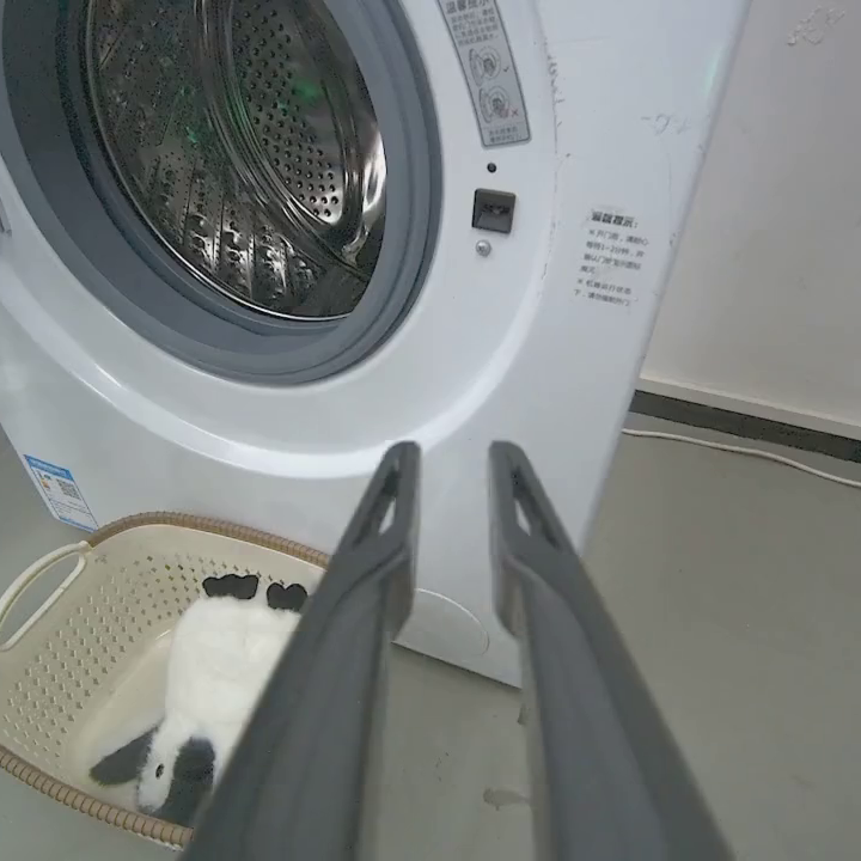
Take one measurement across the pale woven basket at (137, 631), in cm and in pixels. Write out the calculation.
Real size ≈ 25.0 cm
Edge pixels: (53, 797), (195, 517)
Size in pixels = sqrt((195 - 53)^2 + (797 - 517)^2) = 314 px
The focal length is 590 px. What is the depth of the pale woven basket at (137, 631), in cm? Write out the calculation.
Distance from the camera = focal length * real size / size in pixels = 590 * 25.0 / 314 = 47.0 cm
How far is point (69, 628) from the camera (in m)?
0.538
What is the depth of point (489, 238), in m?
0.334
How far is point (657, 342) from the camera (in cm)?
90.1
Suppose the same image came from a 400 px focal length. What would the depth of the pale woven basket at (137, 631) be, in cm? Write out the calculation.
Distance from the camera = focal length * real size / size in pixels = 400 * 25.0 / 314 = 31.8 cm
